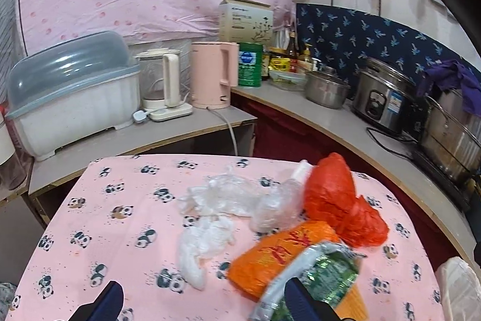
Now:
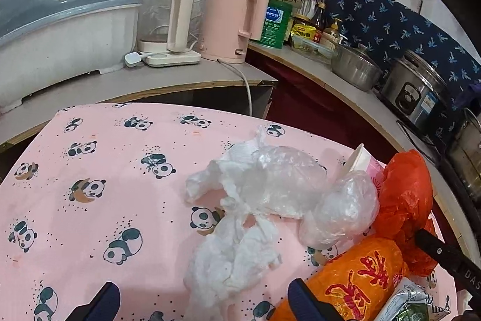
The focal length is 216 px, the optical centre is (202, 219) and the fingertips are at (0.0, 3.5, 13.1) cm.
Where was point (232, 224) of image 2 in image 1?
[204, 220]
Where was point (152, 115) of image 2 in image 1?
[158, 163]
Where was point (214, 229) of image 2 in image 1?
[194, 224]
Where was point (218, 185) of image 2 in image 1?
[193, 200]
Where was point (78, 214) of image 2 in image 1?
[118, 225]
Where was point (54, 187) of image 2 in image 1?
[99, 211]
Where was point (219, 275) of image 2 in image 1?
[194, 246]
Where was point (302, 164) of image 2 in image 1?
[238, 182]
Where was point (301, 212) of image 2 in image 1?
[249, 211]
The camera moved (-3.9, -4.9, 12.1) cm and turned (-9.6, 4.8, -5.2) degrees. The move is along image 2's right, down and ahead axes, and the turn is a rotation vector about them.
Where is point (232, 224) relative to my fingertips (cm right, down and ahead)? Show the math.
Match in image 1: (204, 220)
Lens distortion: small
With the camera's turn undone = (204, 220) rotated by (9.6, -4.8, 5.2) degrees = (187, 183)
Parallax in x = 187 - 232 = -45 px
Pixels from centre = 187 - 202 = -15 px
Depth = (focal length * move right - pixels from centre * move ahead) / parallax = (216 * (-3.9) - (-15) * 12.1) / (-45) = (-842.4 - (-181.5)) / (-45) = -660.9 / (-45) = 14.7 cm
Right of the camera = (x - centre x) * depth / focal length = (232 - 202) * 14.7 / 216 = 2.0 cm
Down from the camera = (y - centre y) * depth / focal length = (224 - 219) * 14.7 / 216 = 0.3 cm
From the fingertips = (right, down, depth) - fingertips = (2.0, 0.3, 14.7) - (0.0, 3.5, 13.1) = (2.0, -3.2, 1.6) cm
Between the fingers? no
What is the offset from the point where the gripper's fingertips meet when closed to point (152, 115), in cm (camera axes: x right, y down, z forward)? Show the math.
Match in image 1: (158, 163)
Lens distortion: too large to triangulate
Depth ~ 24.9 cm
Right of the camera ~ -6.4 cm
Down from the camera ~ -13.4 cm
From the fingertips = (right, down, depth) - fingertips = (-6.4, -13.4, 24.9) - (0.0, 3.5, 13.1) = (-6.4, -16.9, 11.8) cm
Between the fingers? no
